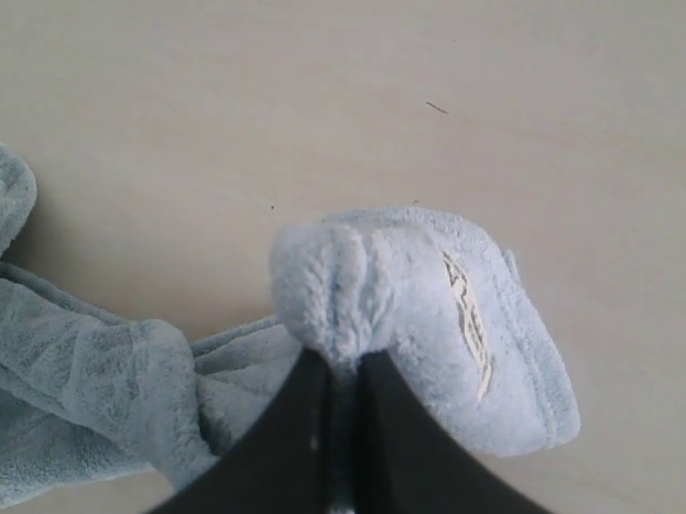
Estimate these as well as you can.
> Checking: how far is point <75, 490> from my camera right now?
a) 35.6 centimetres
b) 55.7 centimetres
a
> Give me the range from the camera to point <384, 356>.
a) 10.8 centimetres
b) 16.6 centimetres
c) 7.1 centimetres
a
> i need the depth for point <301, 291>
a) 19.3 centimetres
b) 11.5 centimetres
c) 32.2 centimetres
b
